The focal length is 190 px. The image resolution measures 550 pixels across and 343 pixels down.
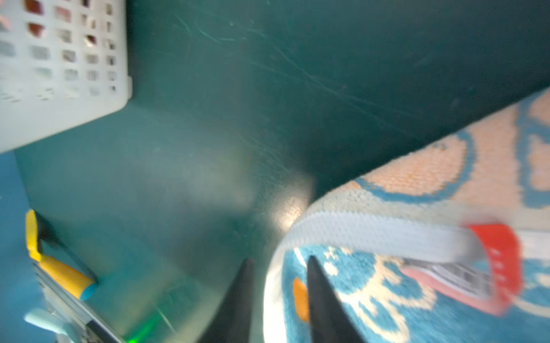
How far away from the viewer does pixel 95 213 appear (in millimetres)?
260

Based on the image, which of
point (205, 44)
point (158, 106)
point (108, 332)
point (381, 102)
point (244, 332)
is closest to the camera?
point (244, 332)

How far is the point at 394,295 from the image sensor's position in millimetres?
99

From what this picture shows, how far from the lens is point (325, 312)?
63 millimetres

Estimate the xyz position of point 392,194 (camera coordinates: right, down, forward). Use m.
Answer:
(0.047, 0.013, 0.079)

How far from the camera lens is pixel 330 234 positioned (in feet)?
0.270

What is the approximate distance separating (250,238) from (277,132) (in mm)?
87

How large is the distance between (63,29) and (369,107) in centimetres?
18.1

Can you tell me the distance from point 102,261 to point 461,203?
1.373ft

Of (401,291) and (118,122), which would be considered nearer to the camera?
(401,291)

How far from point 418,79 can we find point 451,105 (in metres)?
0.019

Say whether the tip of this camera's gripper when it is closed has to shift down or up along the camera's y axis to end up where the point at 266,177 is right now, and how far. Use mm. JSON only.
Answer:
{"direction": "up", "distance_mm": 39}

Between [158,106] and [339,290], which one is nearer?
[339,290]

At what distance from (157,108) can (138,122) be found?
3.0cm

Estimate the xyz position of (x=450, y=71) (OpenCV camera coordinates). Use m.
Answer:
(0.079, -0.038, 0.087)

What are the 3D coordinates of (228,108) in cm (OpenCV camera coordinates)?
(-3.4, -3.5, 13.7)

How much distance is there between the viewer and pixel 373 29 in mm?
94

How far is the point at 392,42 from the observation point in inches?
3.65

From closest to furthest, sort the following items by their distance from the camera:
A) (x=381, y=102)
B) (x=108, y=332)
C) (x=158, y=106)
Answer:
(x=381, y=102) → (x=158, y=106) → (x=108, y=332)

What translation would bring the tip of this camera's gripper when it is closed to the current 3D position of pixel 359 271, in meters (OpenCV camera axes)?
(0.046, 0.005, 0.010)

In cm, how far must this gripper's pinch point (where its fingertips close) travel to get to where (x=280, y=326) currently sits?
4.3

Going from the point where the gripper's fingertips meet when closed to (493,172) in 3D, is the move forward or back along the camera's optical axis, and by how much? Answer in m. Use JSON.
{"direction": "back", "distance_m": 0.027}

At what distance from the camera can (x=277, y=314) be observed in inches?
4.39

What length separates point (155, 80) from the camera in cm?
15.8

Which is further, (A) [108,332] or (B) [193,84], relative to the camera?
(A) [108,332]

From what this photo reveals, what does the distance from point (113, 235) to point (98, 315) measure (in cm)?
23.3

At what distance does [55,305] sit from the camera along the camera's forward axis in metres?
0.450
